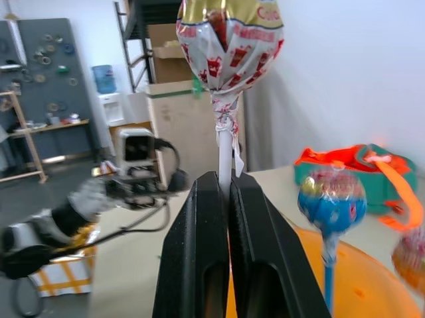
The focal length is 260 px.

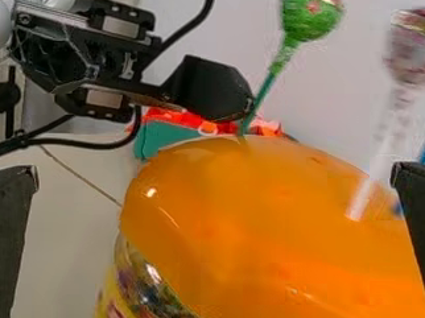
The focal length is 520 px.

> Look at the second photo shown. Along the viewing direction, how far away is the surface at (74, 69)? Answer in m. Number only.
0.257
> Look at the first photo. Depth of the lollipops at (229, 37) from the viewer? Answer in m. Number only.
0.081
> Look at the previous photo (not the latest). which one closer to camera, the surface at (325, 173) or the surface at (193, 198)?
surface at (193, 198)
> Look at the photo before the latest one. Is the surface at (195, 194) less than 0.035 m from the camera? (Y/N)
N
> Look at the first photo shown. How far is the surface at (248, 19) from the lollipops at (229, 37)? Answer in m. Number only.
0.008
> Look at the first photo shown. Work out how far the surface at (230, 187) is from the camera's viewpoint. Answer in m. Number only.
0.084
